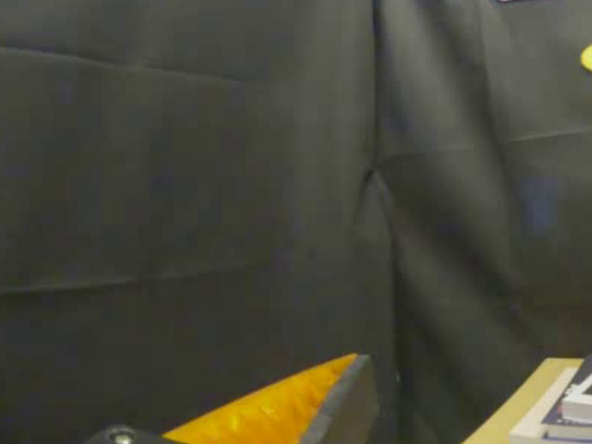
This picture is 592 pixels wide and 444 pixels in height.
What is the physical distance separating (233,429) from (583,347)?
3.700 feet

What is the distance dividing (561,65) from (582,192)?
0.34 metres

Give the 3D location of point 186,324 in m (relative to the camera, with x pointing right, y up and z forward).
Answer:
(-0.207, -0.210, 0.837)

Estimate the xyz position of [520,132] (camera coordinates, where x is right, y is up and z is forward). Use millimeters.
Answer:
(508, 225, 980)

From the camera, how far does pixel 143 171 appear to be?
803mm

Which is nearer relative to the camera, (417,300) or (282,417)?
(282,417)

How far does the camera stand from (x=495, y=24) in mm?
985

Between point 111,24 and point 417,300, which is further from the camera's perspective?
point 417,300

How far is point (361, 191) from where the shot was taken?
1.15 metres

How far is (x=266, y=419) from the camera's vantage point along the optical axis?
0.404 feet

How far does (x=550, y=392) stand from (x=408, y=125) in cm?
77.9

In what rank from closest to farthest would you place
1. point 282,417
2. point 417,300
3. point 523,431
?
point 282,417 → point 523,431 → point 417,300

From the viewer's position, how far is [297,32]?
1.04 metres

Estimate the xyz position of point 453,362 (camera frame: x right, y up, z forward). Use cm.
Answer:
(38.4, -44.2, 120.3)

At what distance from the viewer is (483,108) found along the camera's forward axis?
1041 millimetres

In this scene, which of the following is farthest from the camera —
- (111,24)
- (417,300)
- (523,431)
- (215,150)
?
(417,300)

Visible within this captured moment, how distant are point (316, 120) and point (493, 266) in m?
0.57

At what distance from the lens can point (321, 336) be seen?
3.396 ft

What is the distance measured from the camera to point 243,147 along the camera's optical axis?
94.3cm

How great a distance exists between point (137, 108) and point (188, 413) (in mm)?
600

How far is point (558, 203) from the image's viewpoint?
37.27 inches

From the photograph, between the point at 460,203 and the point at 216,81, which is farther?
the point at 460,203

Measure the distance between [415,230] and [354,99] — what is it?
1.314 ft
